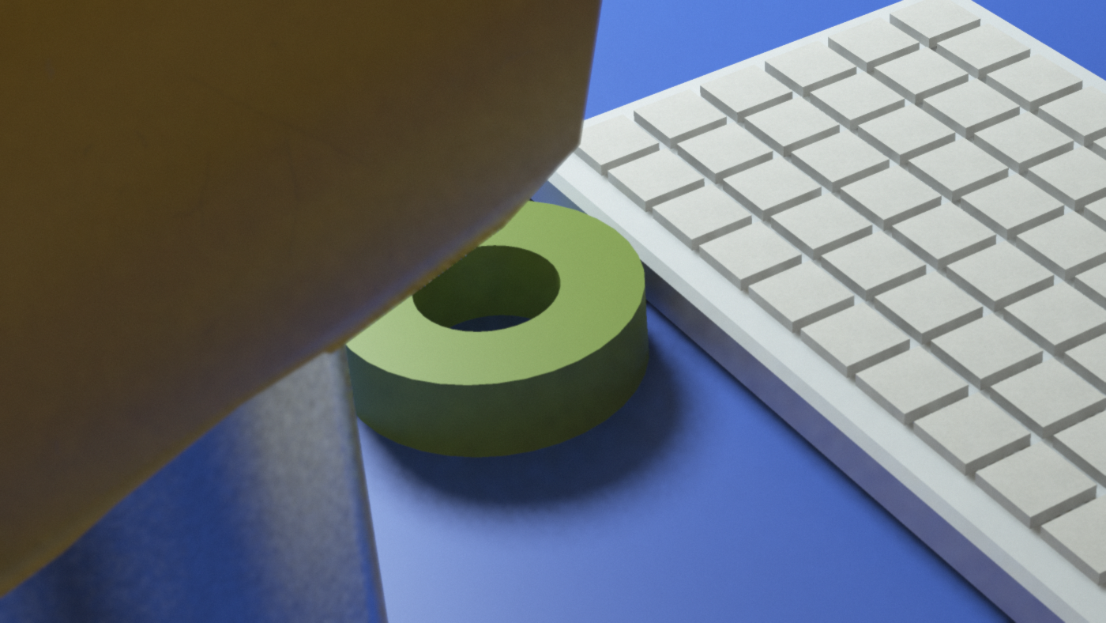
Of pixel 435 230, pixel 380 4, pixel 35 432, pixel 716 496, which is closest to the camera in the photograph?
pixel 35 432

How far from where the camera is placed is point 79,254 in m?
0.213

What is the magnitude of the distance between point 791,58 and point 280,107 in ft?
1.220

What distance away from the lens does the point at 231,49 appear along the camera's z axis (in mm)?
223

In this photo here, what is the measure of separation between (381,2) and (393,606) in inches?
9.61

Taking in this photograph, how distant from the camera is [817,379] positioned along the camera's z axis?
48.9 centimetres

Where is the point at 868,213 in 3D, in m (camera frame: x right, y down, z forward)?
(0.070, -0.022, 0.533)

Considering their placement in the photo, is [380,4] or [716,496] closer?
[380,4]

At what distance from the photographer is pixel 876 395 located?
480mm

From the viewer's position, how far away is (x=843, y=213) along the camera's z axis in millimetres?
531

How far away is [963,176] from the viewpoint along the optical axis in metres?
0.540

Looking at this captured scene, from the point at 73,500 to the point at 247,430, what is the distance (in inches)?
1.21

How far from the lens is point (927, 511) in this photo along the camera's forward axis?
0.459 metres

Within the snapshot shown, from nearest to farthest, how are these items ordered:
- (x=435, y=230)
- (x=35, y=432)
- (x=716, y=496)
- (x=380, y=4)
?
(x=35, y=432) → (x=380, y=4) → (x=435, y=230) → (x=716, y=496)

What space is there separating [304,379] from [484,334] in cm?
23.8

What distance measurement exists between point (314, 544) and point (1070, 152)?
0.313 meters

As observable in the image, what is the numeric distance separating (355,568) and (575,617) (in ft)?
0.582

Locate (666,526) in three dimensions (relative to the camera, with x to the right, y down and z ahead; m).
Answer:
(0.023, 0.043, 0.477)

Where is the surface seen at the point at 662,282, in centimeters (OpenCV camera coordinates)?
(2.4, -0.6, 52.6)

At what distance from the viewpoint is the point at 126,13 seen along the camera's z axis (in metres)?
0.215

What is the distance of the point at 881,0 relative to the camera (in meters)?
0.643

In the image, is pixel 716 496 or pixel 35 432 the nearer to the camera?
pixel 35 432
